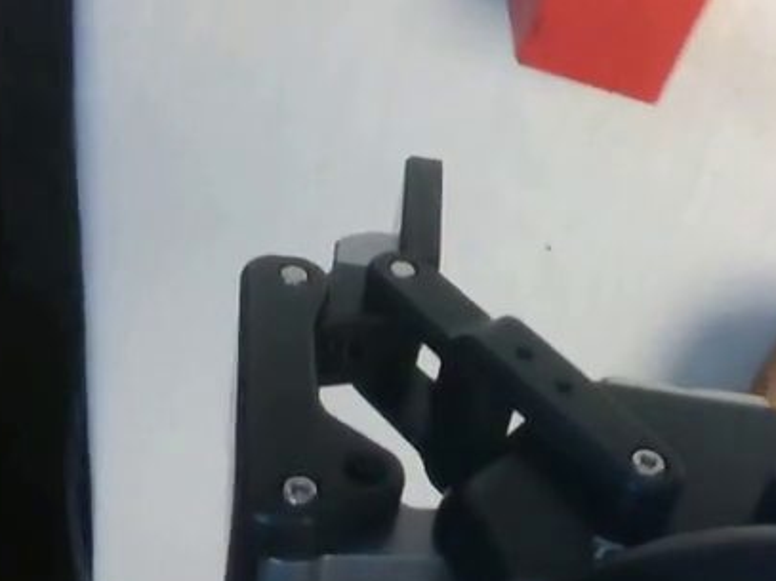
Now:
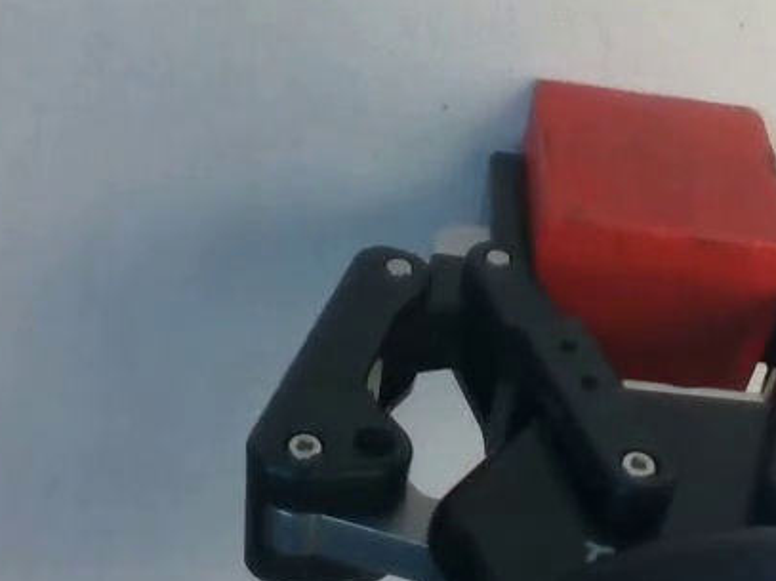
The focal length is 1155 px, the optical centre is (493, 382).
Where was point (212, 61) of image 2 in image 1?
out of view
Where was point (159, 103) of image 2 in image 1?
out of view
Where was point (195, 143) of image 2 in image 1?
out of view
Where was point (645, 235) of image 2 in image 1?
out of view
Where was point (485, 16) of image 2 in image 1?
out of view
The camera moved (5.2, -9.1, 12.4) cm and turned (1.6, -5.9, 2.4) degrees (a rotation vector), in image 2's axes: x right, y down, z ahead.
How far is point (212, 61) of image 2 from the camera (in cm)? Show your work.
Same point in image 1: out of view, so can't triangulate
Depth by eye ≈ 23.8 cm
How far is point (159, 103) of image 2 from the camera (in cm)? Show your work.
Same point in image 1: out of view, so can't triangulate
Depth by eye ≈ 24.5 cm
